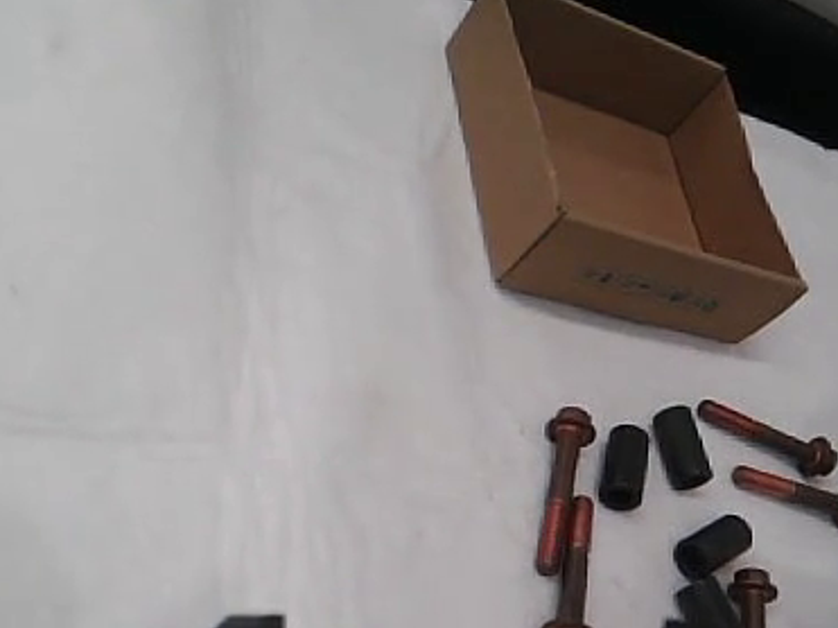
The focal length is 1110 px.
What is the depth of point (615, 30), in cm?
54.9
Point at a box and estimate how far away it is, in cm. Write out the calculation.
Pixel: (624, 190)
Edges: (459, 111), (788, 250)
Apparent size = √((788 - 459)² + (250 - 111)²) = 357 px
Actual size ≈ 17.2 cm
Depth = focal length · actual size / apparent size = 1110 · 17.2 / 357 = 53.5 cm
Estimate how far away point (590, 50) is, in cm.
55.8
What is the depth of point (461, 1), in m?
0.582
